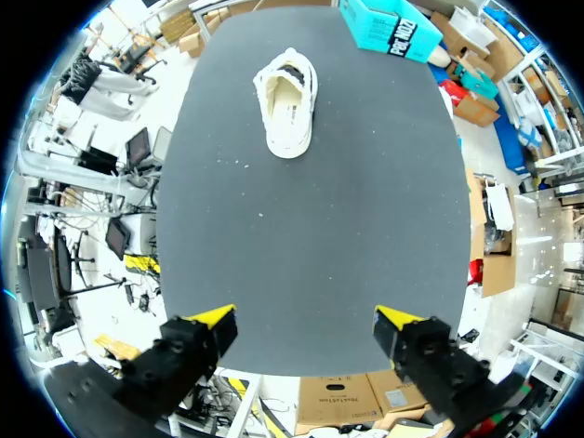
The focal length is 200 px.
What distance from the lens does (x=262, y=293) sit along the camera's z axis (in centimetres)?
32.3

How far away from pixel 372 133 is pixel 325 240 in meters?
0.229

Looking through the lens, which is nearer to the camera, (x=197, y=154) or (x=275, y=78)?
(x=275, y=78)

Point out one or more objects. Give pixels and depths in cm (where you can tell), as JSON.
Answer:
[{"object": "shoebox", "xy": [394, 23]}, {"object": "shoe", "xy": [288, 101], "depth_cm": 32.9}]

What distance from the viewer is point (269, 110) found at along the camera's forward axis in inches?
11.94

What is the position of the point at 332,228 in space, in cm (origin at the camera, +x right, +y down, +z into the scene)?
(6.8, 1.5, 32.4)

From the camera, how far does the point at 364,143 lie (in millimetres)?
332

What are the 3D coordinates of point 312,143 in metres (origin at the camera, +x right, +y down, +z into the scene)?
(0.037, -0.140, 0.340)

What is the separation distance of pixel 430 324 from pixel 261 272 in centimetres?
29.5

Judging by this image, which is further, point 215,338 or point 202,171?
point 202,171

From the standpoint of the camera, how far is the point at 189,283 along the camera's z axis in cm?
33.6

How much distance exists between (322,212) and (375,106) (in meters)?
0.263

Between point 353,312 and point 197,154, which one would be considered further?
point 197,154

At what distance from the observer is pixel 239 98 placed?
1.203 feet

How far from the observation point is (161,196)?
36.0 cm

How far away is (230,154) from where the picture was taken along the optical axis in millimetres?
352

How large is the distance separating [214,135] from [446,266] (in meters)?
0.554

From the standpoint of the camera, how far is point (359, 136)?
33.4cm
